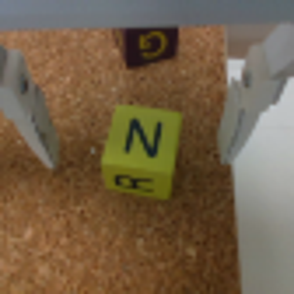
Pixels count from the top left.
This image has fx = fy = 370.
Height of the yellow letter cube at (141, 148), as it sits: 35mm
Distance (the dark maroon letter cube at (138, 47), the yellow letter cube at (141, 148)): 83mm
